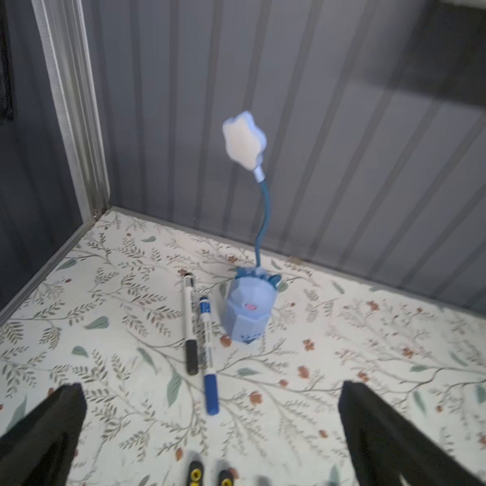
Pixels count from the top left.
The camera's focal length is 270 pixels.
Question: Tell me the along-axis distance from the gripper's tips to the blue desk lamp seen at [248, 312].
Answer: 19.3 cm.

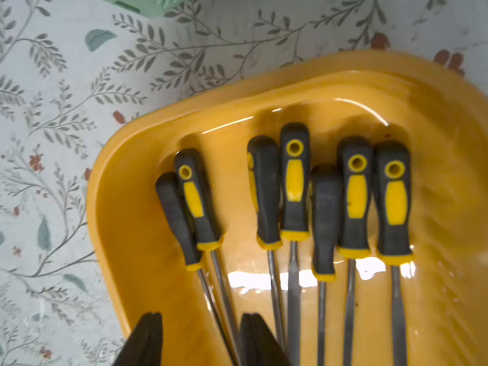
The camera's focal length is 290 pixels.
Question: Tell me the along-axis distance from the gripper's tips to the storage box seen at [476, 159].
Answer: 2.7 cm.

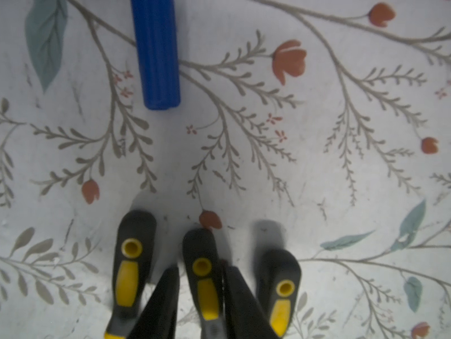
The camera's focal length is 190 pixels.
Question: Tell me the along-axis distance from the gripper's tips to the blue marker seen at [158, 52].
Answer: 1.2 cm.

